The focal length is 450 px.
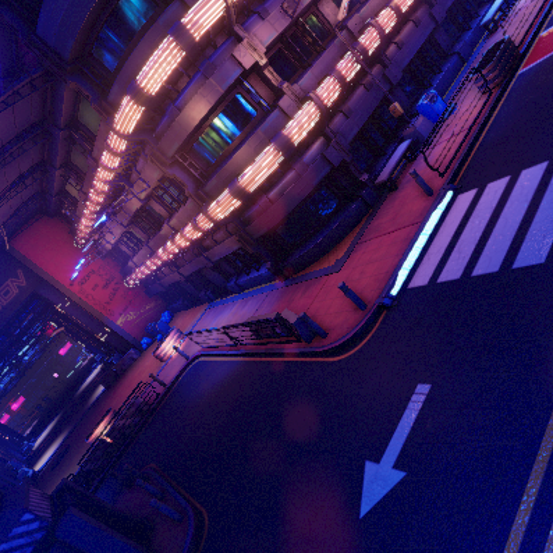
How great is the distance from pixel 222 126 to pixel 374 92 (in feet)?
22.5

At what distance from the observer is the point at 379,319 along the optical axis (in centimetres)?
1220

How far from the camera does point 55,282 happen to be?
3394 cm

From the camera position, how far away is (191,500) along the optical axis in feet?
42.7

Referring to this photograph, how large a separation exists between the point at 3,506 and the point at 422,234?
545 inches

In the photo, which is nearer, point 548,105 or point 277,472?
point 277,472

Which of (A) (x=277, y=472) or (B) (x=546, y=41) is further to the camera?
(B) (x=546, y=41)

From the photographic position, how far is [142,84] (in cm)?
1582

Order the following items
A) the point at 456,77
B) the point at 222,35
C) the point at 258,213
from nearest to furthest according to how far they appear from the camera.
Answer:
1. the point at 222,35
2. the point at 258,213
3. the point at 456,77

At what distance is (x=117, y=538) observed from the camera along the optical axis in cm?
1136

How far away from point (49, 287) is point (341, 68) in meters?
28.7

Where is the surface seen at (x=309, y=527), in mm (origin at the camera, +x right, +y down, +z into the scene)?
(679, 5059, 8568)

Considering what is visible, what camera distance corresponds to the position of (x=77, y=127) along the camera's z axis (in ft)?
71.4

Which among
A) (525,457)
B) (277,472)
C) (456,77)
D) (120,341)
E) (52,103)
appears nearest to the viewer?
(525,457)

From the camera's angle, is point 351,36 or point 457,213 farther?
point 351,36

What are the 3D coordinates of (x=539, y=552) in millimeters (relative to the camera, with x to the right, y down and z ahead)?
(3328, 3488, 5298)

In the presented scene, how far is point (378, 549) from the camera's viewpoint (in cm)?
705

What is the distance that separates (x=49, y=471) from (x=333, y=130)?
1194 inches

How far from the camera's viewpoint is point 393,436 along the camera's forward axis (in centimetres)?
863

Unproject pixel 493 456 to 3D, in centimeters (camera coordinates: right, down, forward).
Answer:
(341, 283, 672)

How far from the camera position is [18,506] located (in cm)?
1118

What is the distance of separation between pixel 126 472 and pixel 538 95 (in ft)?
70.2

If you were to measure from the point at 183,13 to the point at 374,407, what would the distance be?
14.3 metres
